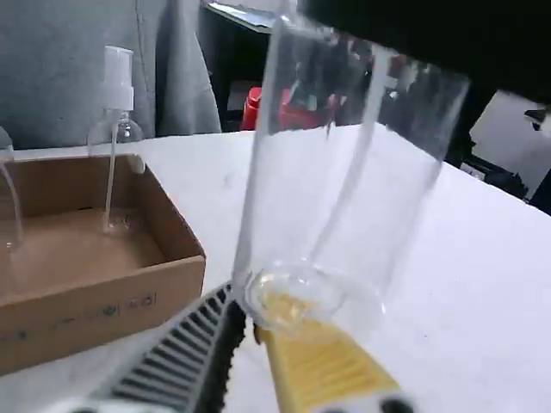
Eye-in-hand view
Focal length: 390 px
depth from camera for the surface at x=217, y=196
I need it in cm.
~42.4 centimeters
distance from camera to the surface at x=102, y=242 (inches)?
~13.0 inches
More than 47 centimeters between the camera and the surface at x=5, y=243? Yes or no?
no
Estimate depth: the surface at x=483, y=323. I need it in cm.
~33.3 centimeters
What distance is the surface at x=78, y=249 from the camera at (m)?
~0.317 meters
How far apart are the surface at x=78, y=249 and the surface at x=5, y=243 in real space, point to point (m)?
~0.052 meters
